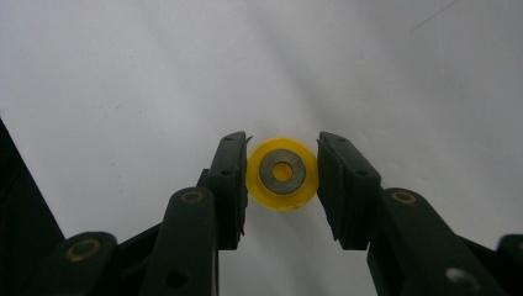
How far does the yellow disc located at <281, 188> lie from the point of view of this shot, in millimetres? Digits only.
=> 86
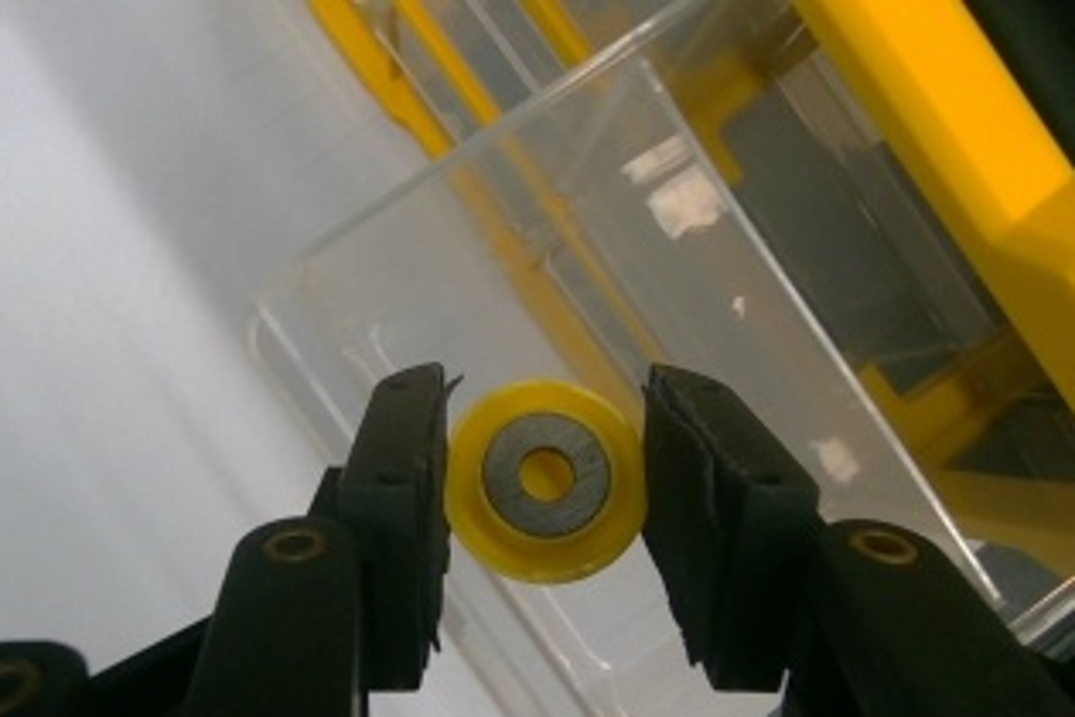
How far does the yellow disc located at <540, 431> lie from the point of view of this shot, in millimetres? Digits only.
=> 87
